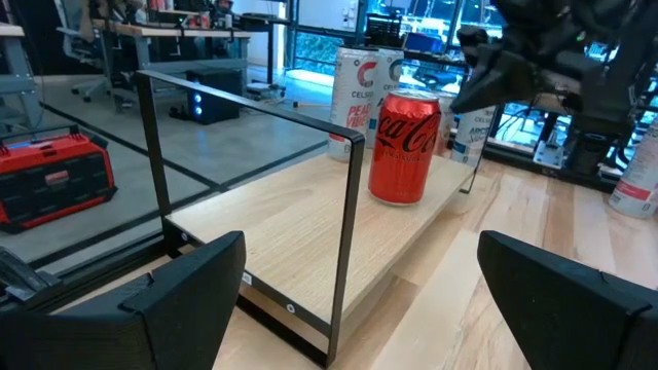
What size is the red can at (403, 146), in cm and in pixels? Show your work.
True span ≈ 13.0 cm
Edge pixels: (392, 203), (415, 91)
Span in pixels = √((415 − 392)² + (203 − 91)²) = 114 px
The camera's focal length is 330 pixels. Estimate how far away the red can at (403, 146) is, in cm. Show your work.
Depth = focal length × true span / span in pixels = 330 × 13.0 / 114 = 37.6 cm
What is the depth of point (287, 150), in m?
2.774
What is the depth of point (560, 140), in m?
0.796
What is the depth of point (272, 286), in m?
0.264
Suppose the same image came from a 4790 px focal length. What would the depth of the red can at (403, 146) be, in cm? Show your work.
Depth = focal length × true span / span in pixels = 4790 × 13.0 / 114 = 546.2 cm
